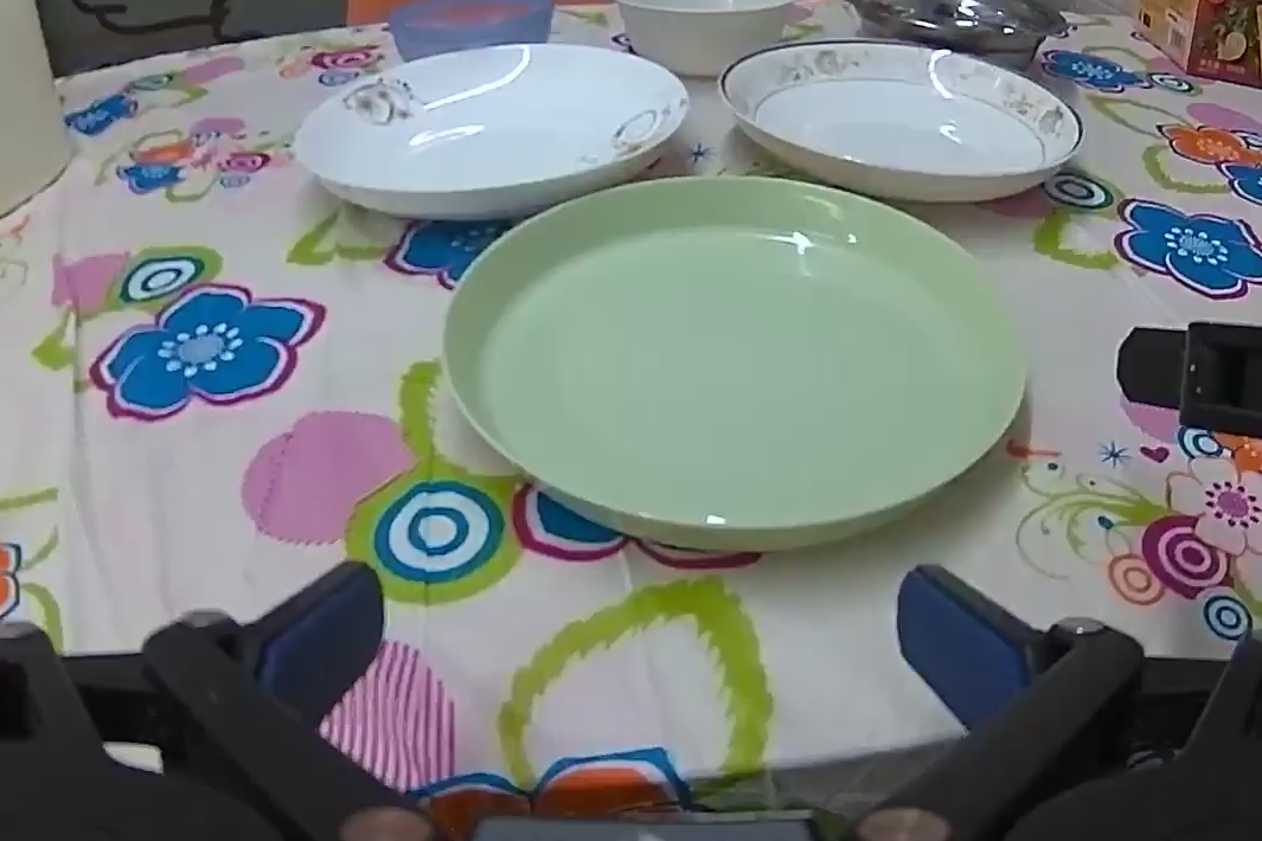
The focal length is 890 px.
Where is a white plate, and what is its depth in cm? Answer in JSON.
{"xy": [493, 126], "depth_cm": 43.2}
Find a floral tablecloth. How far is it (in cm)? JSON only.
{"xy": [185, 402], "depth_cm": 26.5}
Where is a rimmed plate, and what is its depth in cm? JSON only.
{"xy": [904, 122], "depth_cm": 44.0}
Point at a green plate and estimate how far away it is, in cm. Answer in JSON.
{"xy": [734, 359], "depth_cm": 27.8}
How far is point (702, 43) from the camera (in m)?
0.46
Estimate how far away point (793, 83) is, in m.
0.44
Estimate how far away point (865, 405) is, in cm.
26.1
